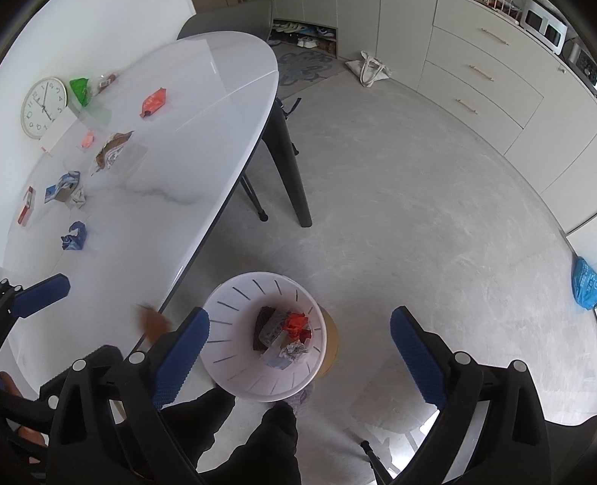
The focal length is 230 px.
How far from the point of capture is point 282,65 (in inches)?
63.93

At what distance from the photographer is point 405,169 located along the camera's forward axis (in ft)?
3.65

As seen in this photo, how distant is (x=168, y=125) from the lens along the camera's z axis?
316 millimetres

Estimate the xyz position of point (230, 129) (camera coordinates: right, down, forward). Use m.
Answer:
(-0.093, -0.155, 0.285)

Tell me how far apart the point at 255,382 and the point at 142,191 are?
42.6 centimetres

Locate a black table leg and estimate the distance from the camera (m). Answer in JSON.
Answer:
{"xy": [292, 167], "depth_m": 0.649}

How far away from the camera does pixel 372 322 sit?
87.1 centimetres

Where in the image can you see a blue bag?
(585, 284)

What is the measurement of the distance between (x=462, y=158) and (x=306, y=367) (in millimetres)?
1431

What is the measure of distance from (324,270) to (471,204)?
89.9 cm

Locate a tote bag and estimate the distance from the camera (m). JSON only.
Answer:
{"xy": [369, 68], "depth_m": 1.362}

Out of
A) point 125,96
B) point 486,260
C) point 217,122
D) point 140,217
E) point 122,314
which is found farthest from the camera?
point 486,260

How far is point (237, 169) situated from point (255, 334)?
48.7cm

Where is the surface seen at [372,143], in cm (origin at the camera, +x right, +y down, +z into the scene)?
(41.7, -56.1, 119.2)

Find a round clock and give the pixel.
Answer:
(44, 108)

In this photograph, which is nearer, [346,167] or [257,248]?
[257,248]

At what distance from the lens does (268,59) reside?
1.193 feet

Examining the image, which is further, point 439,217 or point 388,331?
point 439,217

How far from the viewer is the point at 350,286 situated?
0.93 meters

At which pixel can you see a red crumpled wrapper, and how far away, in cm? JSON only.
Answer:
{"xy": [295, 323], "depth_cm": 53.9}

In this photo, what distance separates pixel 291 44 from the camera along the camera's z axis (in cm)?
181.6

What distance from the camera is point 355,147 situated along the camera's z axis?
1188 millimetres
